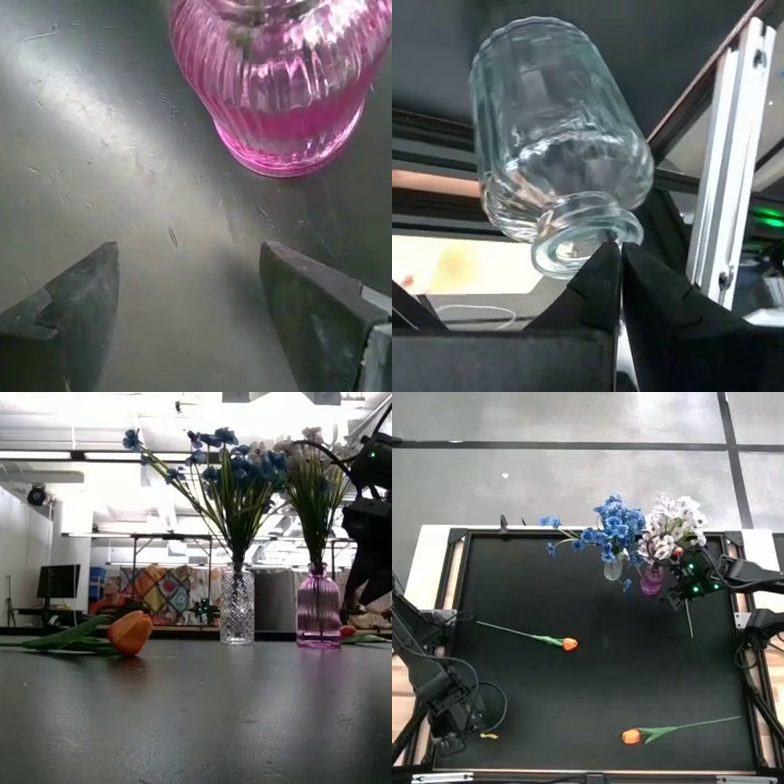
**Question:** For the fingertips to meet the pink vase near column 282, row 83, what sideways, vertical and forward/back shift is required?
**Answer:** Right 19 millimeters, up 51 millimeters, back 2 millimeters.

